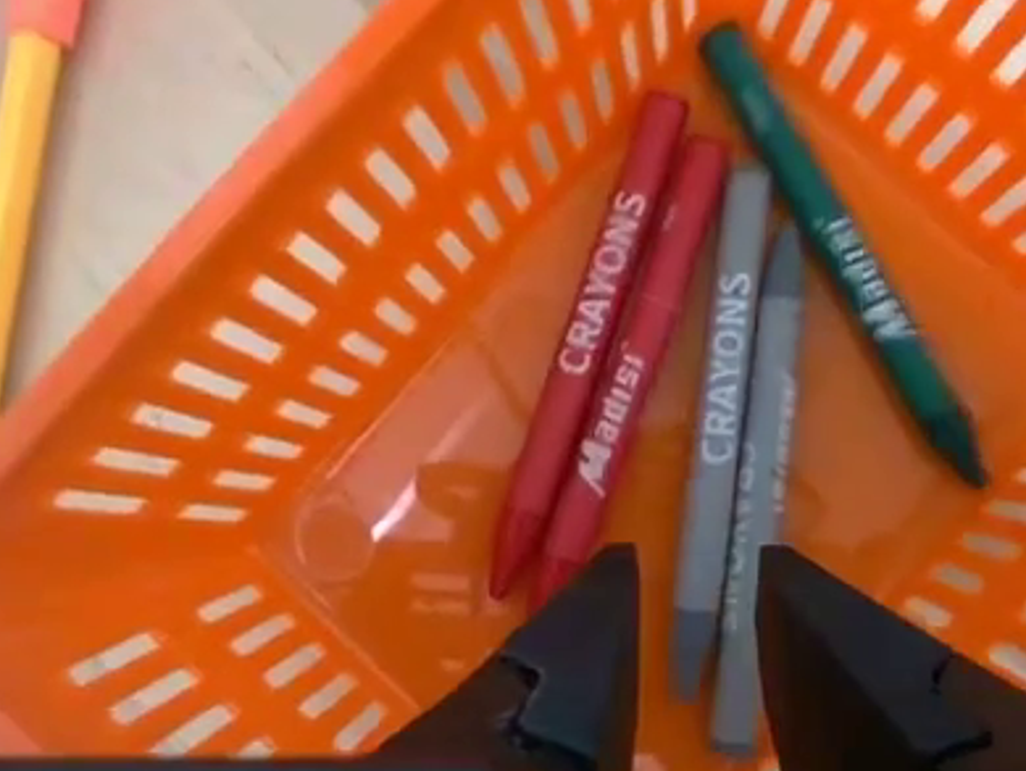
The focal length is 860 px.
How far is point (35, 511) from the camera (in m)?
0.101
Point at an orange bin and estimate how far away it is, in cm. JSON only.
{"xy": [177, 582], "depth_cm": 12.7}
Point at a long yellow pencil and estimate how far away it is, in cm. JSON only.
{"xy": [32, 3], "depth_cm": 14.9}
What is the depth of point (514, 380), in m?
0.150
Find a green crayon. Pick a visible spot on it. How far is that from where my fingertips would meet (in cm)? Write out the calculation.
Where the fingertips would meet: pixel (709, 580), depth ~ 10.9 cm
Green crayon: pixel (827, 224), depth ~ 14.4 cm
Forward = object depth - fingertip depth = 14.4 - 10.9 = 3.5 cm
Right of the fingertips ~ 2.3 cm
Down from the fingertips ~ -5.4 cm
Total distance = sqrt(forward**2 + right**2 + down**2) = sqrt(3.5**2 + 2.3**2 + (-5.4)**2) = 6.8 cm
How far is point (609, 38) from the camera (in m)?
0.127
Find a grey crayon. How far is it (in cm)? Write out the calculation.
Position in the image: (774, 388)
Edges: (730, 753), (792, 228)
Size in the image = sqrt((792 - 730)**2 + (753 - 228)**2) = 529 px
True size ~ 8.7 cm
Distance from the camera = focal length * true size / size in the image = 860 * 8.7 / 529 = 14.1 cm
